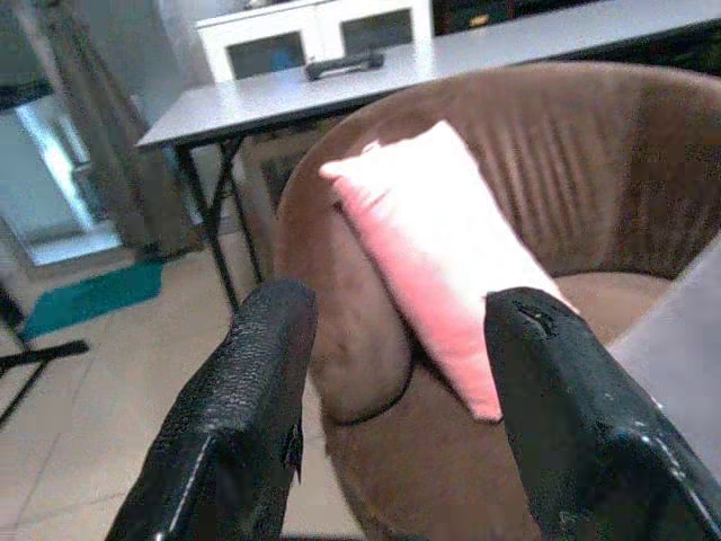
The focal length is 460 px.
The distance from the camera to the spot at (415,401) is 0.654 m.
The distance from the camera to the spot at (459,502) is 0.527 m.
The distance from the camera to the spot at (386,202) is 0.580 m.
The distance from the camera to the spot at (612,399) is 0.062 m.
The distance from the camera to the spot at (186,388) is 0.067 m.
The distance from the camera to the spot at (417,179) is 0.595 m.
